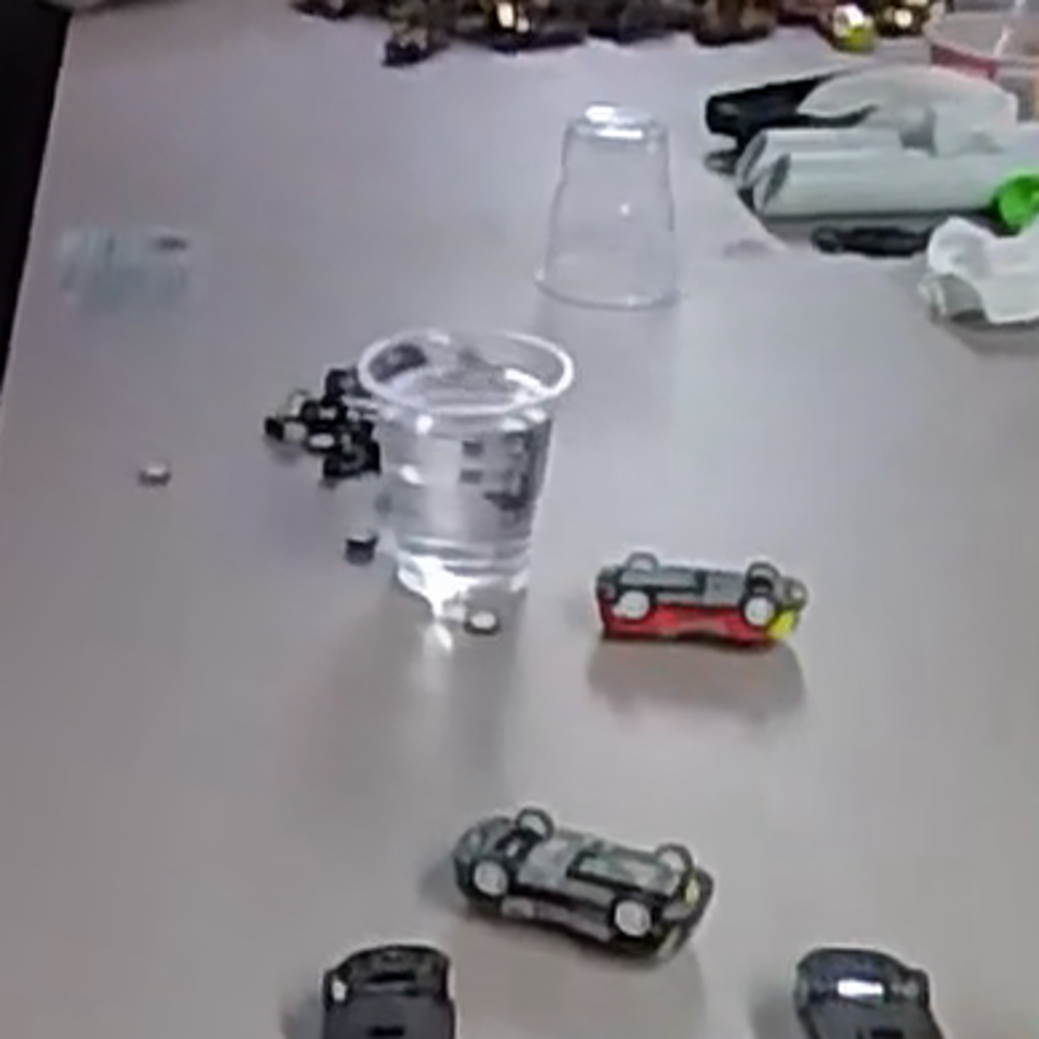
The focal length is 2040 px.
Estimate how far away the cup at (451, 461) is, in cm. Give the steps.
Endpoints: (471, 327), (471, 629)
Real size ≈ 9.9 cm
Apparent size = 629 - 327 = 302 px
Distance from the camera = focal length * real size / apparent size = 2040 * 9.9 / 302 = 66.9 cm
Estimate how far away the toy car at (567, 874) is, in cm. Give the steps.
Endpoints: (452, 848), (704, 913)
Real size ≈ 6.5 cm
Apparent size = sqrt((704 - 452)^2 + (913 - 848)^2) = 260 px
Distance from the camera = focal length * real size / apparent size = 2040 * 6.5 / 260 = 51.0 cm
